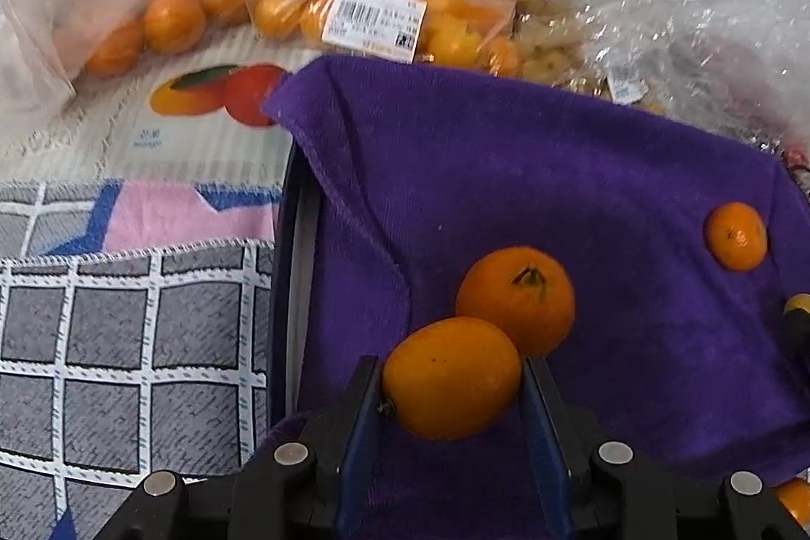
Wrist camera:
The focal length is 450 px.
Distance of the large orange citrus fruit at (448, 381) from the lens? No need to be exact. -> Approximately 10 centimetres
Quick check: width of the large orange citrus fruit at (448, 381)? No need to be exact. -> Approximately 3 centimetres
